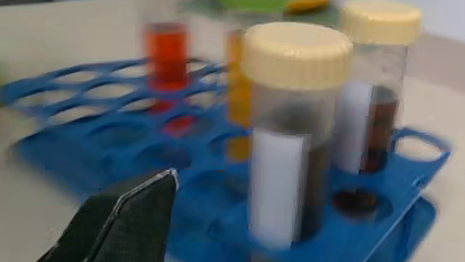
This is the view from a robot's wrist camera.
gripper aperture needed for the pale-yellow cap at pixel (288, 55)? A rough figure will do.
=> about 0.03 m
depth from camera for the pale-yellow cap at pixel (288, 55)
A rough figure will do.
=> about 0.13 m
